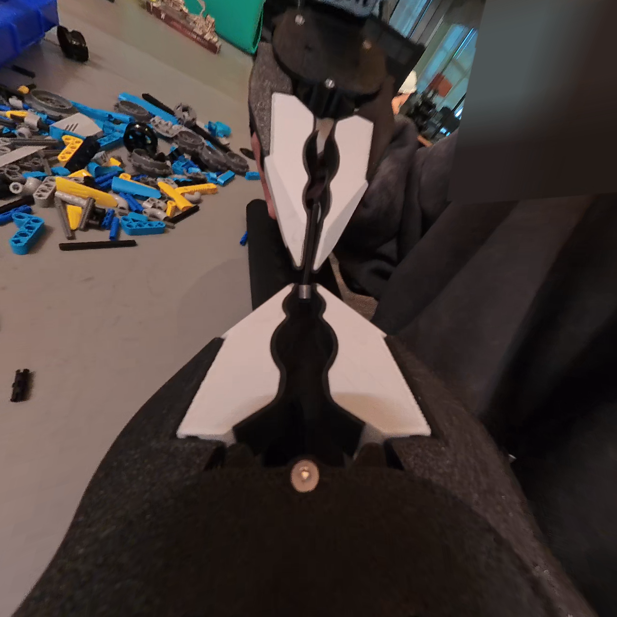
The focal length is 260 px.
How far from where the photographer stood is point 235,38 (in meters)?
0.93

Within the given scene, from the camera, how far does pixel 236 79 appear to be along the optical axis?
26.81 inches

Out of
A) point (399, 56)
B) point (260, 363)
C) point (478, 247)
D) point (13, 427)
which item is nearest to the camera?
point (260, 363)

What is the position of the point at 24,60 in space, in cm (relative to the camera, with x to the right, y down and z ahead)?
(-32.4, -28.3, 29.6)

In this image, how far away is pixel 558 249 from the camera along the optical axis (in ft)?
0.54

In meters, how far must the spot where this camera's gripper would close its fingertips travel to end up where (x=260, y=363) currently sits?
0.08

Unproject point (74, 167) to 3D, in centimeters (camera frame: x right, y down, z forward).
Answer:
(-20.2, -12.2, 22.3)

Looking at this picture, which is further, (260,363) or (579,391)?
(579,391)

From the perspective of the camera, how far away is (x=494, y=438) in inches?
6.62

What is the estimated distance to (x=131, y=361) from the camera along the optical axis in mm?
163

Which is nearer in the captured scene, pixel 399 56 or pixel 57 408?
pixel 57 408

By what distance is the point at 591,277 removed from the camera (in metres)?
0.15

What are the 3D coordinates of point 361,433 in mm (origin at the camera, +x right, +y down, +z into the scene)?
(14, 32, 67)

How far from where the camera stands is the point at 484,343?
173mm

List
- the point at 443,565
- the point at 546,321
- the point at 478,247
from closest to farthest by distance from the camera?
the point at 443,565
the point at 546,321
the point at 478,247

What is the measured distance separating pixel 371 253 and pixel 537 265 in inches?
7.25

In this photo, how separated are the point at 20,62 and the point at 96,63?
0.11 m

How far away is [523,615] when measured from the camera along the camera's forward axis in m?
0.04

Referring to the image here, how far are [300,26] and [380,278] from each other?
0.24 m

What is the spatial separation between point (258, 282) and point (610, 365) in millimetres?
234

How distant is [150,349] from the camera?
0.17 m

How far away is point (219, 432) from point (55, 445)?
0.406 ft

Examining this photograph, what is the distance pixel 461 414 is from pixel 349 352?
0.04 meters

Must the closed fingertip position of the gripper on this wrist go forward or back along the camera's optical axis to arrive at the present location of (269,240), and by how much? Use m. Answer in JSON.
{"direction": "forward", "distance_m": 0.127}

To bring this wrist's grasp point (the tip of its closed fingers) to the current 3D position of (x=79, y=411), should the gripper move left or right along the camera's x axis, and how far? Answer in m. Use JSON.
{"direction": "left", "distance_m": 0.121}

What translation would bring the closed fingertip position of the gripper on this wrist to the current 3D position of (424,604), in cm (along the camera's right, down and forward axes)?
(1.7, 5.7, -11.5)

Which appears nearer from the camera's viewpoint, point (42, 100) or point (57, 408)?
point (57, 408)
